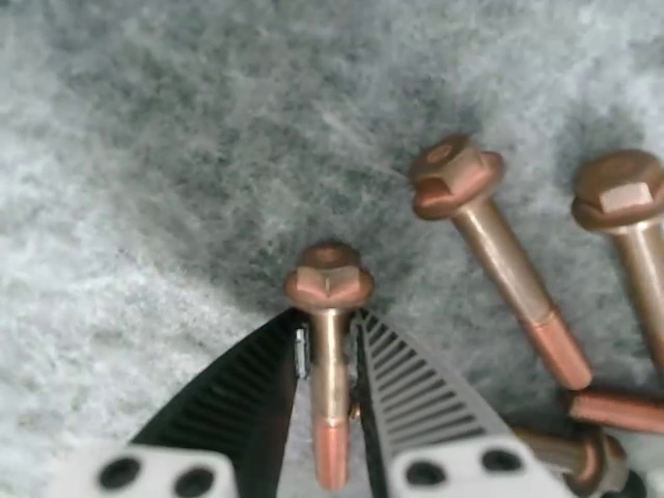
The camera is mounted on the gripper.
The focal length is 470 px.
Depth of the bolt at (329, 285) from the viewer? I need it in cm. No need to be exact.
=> Around 11 centimetres.
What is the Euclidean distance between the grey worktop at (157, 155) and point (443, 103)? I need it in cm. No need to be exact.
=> Around 6 centimetres.
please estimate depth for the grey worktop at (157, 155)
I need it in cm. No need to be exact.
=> Roughly 10 centimetres.
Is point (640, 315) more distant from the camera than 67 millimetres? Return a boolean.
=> true
